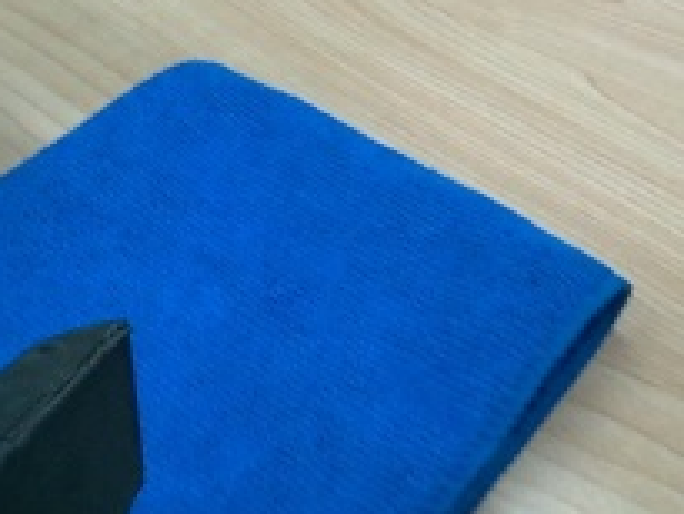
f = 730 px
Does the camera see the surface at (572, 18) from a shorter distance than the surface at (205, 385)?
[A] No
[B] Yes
A
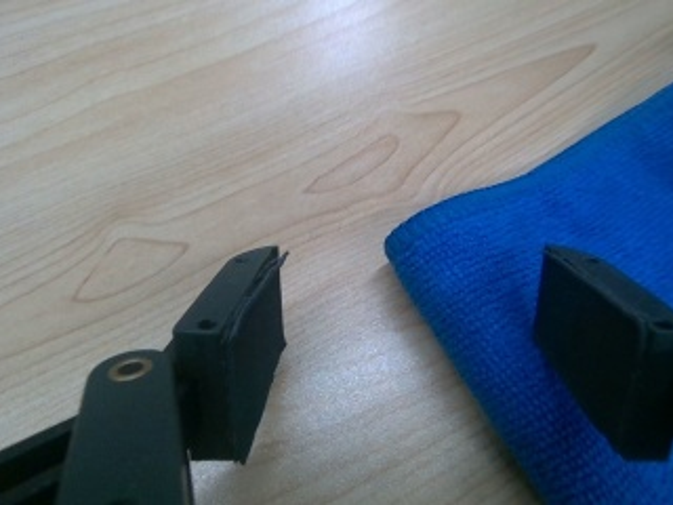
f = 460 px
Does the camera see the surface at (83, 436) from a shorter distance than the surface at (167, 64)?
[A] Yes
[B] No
A
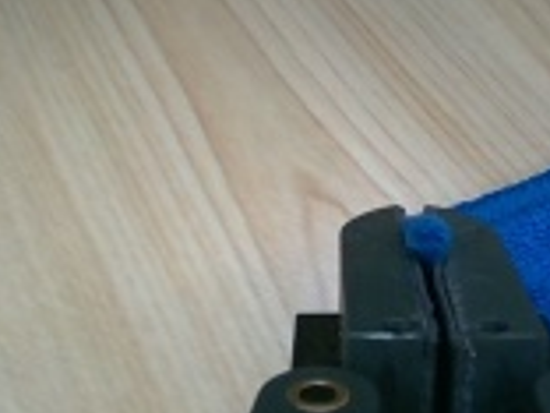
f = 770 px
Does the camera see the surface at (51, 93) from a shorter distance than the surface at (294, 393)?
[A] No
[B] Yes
A
